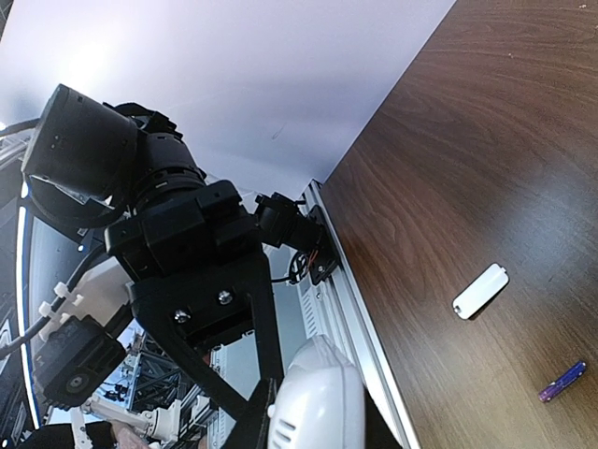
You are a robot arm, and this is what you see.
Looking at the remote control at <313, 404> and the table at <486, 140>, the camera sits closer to the remote control.
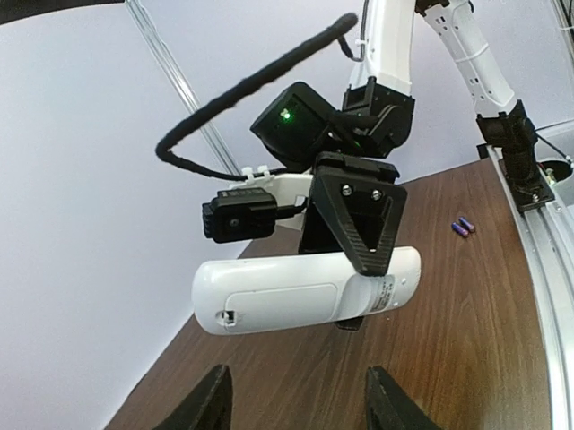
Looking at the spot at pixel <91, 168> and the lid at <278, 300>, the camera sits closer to the lid at <278, 300>.
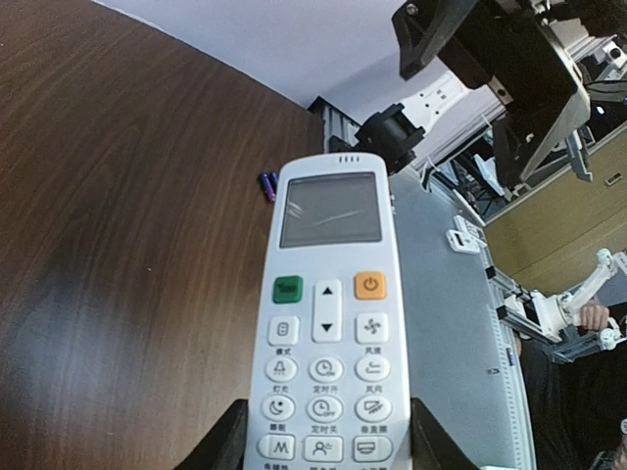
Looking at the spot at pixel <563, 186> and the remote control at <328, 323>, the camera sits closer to the remote control at <328, 323>.
